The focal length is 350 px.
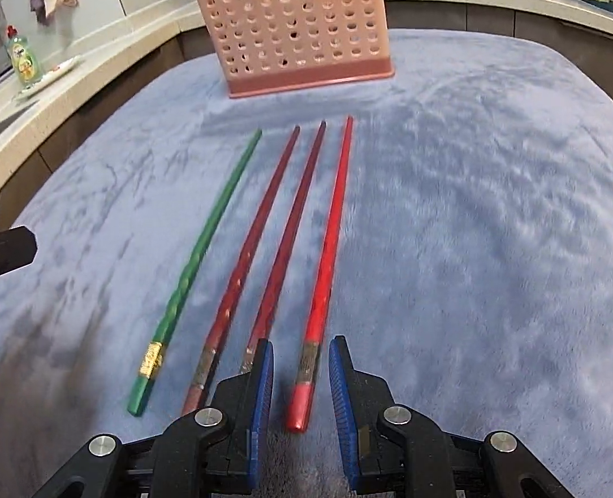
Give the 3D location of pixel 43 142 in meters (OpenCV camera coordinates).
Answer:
(-0.395, -0.166, 0.403)

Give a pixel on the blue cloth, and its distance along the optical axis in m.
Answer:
(495,222), 0.178 m

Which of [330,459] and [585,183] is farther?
[585,183]

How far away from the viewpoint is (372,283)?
169 millimetres

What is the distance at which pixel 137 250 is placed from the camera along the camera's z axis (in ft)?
0.731

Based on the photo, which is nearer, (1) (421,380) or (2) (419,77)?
(1) (421,380)

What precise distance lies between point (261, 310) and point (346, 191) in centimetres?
9.6

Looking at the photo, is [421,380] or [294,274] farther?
[294,274]

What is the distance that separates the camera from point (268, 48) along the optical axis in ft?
1.039

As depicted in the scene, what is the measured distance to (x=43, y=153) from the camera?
1.333 feet

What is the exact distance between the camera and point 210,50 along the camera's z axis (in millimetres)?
757

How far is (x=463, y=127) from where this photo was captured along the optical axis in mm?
245

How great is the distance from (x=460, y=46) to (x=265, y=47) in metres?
0.269

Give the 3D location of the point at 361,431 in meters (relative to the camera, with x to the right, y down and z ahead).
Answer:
(0.013, 0.043, 0.075)

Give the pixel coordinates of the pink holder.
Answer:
[297,25]

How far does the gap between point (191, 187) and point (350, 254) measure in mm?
144

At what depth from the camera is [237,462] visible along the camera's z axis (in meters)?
0.065

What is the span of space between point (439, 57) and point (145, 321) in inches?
16.25

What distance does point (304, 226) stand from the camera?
204 millimetres
